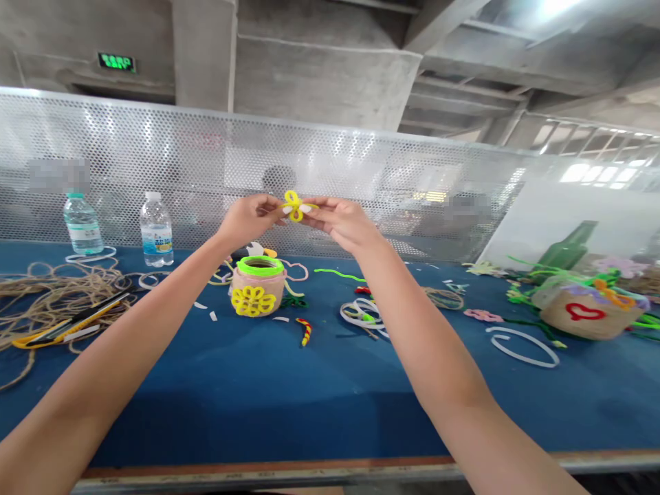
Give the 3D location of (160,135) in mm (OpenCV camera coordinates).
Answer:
(-500, -450, 558)

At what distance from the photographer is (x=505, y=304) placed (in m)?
0.667

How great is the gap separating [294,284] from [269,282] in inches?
8.08

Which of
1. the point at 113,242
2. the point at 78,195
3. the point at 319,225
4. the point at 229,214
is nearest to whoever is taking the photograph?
the point at 229,214

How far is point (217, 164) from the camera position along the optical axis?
23.32 inches

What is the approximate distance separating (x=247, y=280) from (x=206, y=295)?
14.1cm

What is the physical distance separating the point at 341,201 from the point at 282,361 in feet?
0.972

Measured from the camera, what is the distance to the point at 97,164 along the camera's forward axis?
48.0 cm

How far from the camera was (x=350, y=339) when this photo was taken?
0.367 meters

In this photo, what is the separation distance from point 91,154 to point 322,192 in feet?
2.291

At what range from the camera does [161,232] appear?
1.443 feet

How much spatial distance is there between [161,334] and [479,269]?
3.289 feet

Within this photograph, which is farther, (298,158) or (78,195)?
(298,158)

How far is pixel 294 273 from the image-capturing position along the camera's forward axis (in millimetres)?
598

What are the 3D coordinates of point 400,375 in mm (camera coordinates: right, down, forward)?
(84, 211, 297)

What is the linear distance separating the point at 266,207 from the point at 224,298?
0.818 feet

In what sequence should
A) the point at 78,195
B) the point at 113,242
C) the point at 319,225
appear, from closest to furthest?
the point at 319,225 → the point at 78,195 → the point at 113,242

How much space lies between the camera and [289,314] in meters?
0.392

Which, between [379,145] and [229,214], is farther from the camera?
[379,145]

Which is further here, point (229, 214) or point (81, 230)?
point (81, 230)

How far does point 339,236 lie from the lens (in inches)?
12.56

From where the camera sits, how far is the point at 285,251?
2.473 feet

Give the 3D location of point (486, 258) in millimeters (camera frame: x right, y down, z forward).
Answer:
(556, 57, 983)
